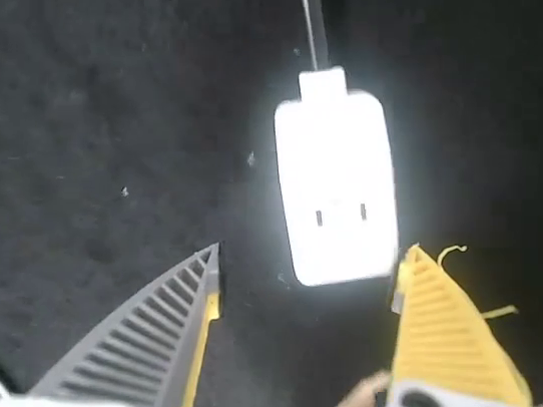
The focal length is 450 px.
**nearer the camera? the white rectangular outlet socket at x=337, y=194 or the spot at x=510, y=290**
The white rectangular outlet socket at x=337, y=194

**nearer the camera? the spot at x=439, y=324 or the spot at x=338, y=237**
The spot at x=439, y=324

**how far away is the spot at x=129, y=166 from the camera in this shot**
5.6 in

**i need the depth for the spot at x=125, y=133**
5.4 in

**What depth would a depth sensor at the camera report for the spot at x=443, y=204?**
5.7 in

**Find the depth of the spot at x=380, y=244.**
5.0 in

**What distance separates the spot at x=439, y=324 from the white rectangular outlet socket at x=337, y=194?**
1.7 in

